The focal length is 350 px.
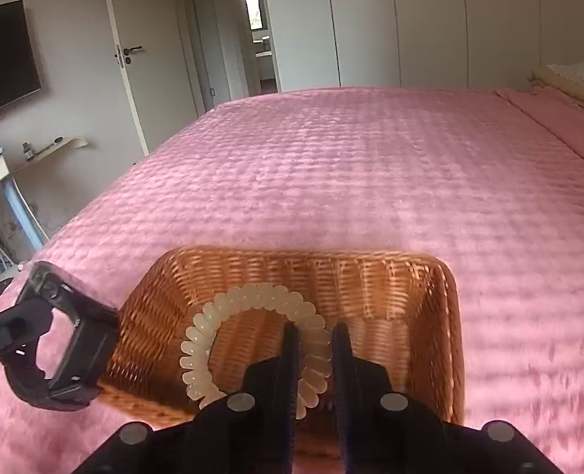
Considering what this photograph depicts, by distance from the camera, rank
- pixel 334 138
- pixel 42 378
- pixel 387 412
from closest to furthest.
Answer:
pixel 387 412 → pixel 42 378 → pixel 334 138

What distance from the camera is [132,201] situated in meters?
0.654

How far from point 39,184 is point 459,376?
77.59 inches

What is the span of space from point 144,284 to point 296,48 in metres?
1.890

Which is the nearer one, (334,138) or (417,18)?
(334,138)

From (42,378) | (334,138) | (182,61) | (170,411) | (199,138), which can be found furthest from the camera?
(182,61)

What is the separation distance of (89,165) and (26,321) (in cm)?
205.7

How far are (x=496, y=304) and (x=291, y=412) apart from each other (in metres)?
0.310

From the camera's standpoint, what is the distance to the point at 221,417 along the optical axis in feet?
0.237

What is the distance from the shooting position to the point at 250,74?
3.842 m

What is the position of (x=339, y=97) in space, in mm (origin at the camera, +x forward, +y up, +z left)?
(1110, 476, -155)

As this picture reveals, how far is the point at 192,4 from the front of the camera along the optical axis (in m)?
3.150

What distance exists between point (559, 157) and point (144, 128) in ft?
7.697

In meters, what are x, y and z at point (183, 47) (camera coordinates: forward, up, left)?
(2.544, 1.613, 0.946)

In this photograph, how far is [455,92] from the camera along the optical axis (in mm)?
1092

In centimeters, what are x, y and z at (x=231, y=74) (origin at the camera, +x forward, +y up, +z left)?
(364.6, 186.3, 71.2)

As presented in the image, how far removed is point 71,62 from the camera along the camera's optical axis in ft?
5.048

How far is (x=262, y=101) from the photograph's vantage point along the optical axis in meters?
1.234

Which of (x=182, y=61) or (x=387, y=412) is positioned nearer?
(x=387, y=412)

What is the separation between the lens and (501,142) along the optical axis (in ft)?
2.150

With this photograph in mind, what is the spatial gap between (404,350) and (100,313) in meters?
0.244

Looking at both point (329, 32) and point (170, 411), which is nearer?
point (170, 411)

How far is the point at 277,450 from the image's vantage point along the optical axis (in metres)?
0.064
